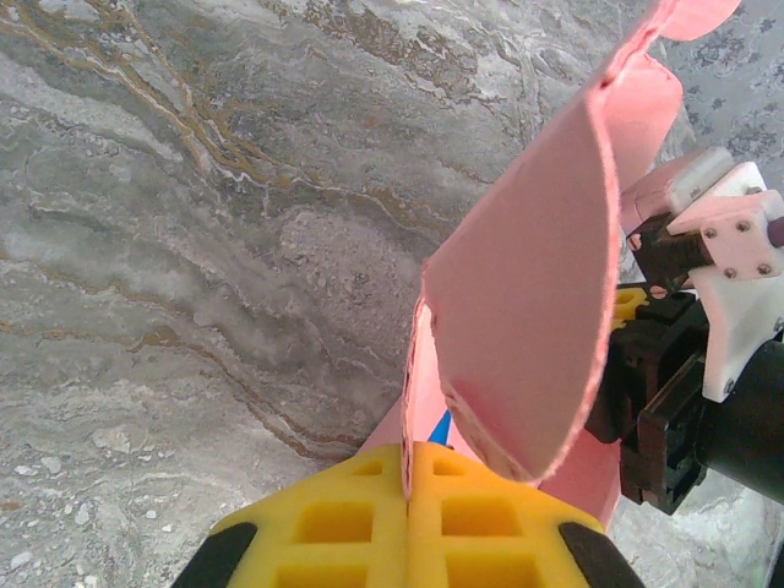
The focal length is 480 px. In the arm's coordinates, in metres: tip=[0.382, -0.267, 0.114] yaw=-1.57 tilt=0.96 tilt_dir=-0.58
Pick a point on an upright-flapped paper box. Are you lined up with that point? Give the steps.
Upright-flapped paper box: at (527, 306)
Spot straight below the gripper: (234, 462)
Offset right in the image: about -0.013 m, after correcting for the viewing angle (in raw pixels, the point is right of the landing spot)
Offset up in the image: about 0.022 m
Image right, in the arm's axes = (cos(yaw), sin(yaw)) = (cos(-1.57), sin(-1.57)) = (0.001, -1.000)
Image up, in the arm's axes = (-sin(yaw), cos(yaw)) = (1.000, 0.001)
Move = offset right * image right + offset up * image up = -0.013 * (0.001, -1.000) + 0.022 * (1.000, 0.001) = (0.022, 0.013) m
Goal = tip + move = (0.382, -0.267) + (0.022, 0.013) = (0.404, -0.254) m
Distance to move = sqrt(0.022^2 + 0.013^2) = 0.026 m
Lined up (within 0.02 m)? 0.026 >= 0.02, so no
